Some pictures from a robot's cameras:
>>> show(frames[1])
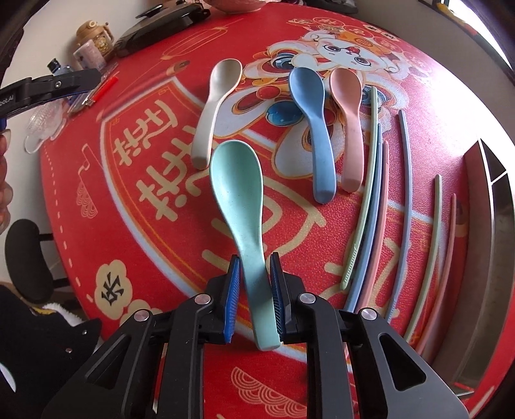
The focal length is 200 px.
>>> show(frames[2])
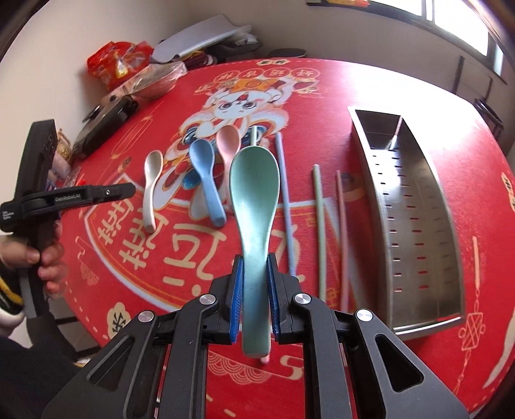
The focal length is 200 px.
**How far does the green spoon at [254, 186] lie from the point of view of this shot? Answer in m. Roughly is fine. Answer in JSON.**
{"answer_m": 0.14}

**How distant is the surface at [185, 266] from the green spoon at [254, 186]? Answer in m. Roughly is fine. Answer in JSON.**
{"answer_m": 0.13}

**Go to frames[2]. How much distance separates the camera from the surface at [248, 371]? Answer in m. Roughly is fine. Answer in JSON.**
{"answer_m": 0.14}

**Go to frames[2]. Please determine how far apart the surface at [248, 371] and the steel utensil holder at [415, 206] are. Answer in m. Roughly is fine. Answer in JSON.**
{"answer_m": 0.26}

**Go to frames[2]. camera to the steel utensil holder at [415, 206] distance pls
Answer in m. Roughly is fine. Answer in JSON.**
{"answer_m": 0.18}

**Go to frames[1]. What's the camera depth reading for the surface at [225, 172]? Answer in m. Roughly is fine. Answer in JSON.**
{"answer_m": 0.13}

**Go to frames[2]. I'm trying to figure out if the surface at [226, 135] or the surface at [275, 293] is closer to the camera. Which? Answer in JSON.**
{"answer": "surface at [275, 293]"}

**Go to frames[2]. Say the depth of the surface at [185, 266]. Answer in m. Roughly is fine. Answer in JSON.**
{"answer_m": 0.21}

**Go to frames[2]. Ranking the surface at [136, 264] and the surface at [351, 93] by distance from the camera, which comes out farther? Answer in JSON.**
{"answer": "surface at [351, 93]"}

